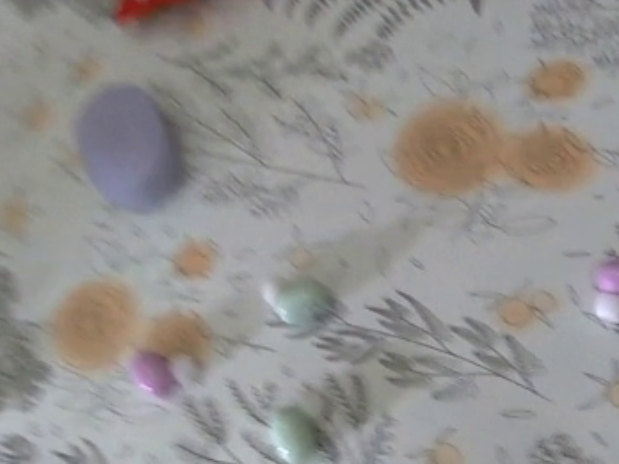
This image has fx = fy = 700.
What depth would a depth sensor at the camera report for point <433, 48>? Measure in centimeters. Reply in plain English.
Roughly 32 cm.

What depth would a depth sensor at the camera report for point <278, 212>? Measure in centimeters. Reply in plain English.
Roughly 31 cm.

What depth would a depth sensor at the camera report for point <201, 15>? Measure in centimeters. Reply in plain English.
Roughly 37 cm.

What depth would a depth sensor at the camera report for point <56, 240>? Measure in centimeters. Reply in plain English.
Roughly 33 cm.

